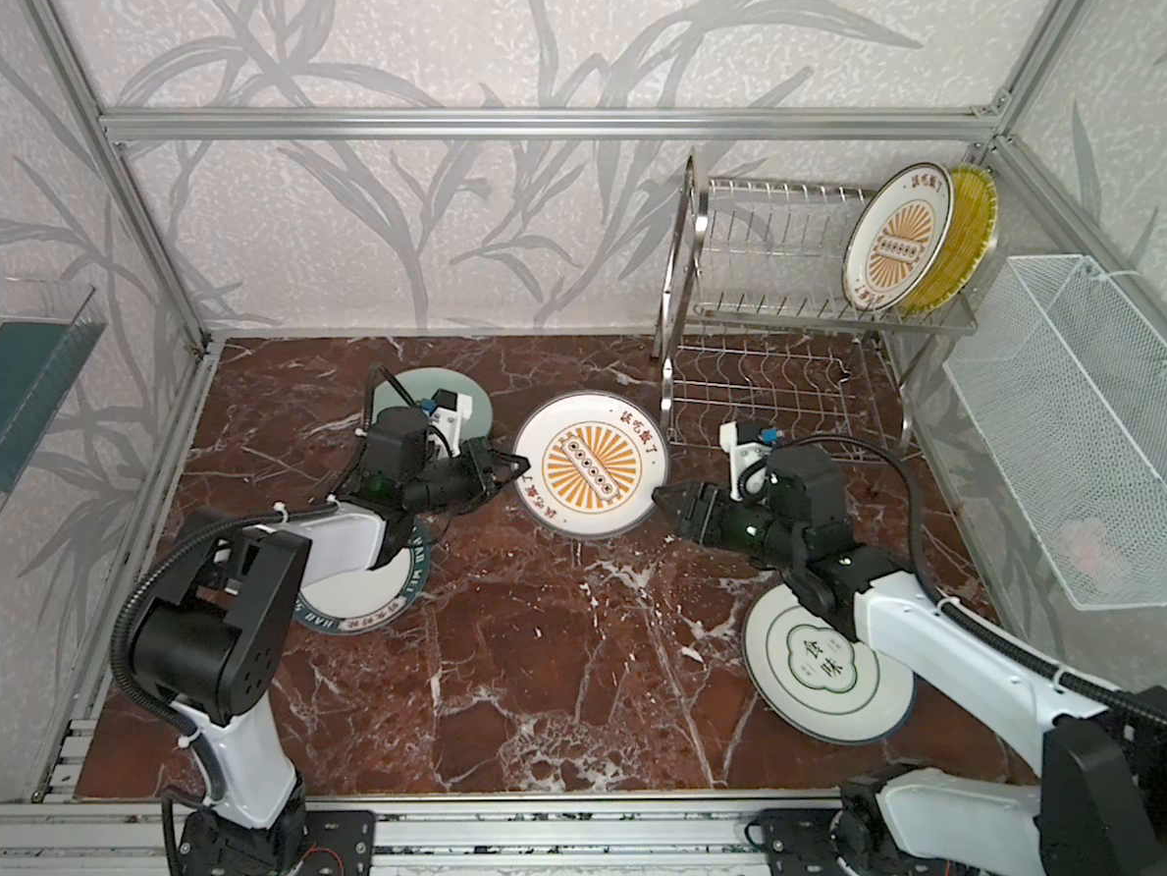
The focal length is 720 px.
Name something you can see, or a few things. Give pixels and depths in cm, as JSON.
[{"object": "yellow grid plate", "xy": [976, 205], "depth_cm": 80.7}, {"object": "white wire mesh basket", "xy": [1162, 508], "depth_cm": 61.2}, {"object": "aluminium cage frame", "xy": [115, 126], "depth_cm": 96.1}]
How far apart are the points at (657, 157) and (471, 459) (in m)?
0.530
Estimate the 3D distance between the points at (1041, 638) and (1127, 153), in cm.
59.1
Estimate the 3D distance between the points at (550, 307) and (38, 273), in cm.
74.2
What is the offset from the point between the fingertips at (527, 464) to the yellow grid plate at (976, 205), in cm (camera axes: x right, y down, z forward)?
49.9, -29.8, -11.0
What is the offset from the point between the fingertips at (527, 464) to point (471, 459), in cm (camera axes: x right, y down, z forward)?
-6.6, -1.4, -8.7
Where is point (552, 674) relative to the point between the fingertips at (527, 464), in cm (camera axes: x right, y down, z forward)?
2.9, 25.1, -4.0
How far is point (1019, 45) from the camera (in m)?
0.904
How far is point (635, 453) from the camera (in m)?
0.917
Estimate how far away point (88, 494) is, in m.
0.984
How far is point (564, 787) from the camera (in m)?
0.797
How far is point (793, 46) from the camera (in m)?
0.915
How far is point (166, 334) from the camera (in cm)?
119.7
